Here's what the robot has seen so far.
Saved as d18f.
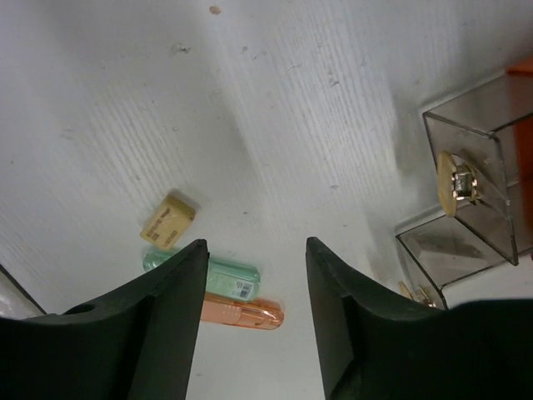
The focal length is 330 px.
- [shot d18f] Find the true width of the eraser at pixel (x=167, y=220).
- 2.3 cm
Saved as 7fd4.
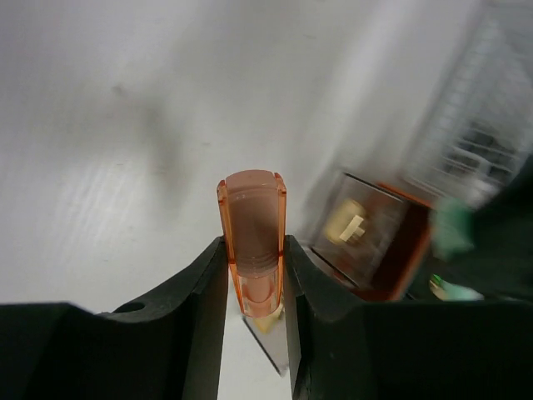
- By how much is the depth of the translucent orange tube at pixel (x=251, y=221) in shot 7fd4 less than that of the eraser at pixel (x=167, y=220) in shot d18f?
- 8.7 cm
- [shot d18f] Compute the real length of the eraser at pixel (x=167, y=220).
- 3.6 cm
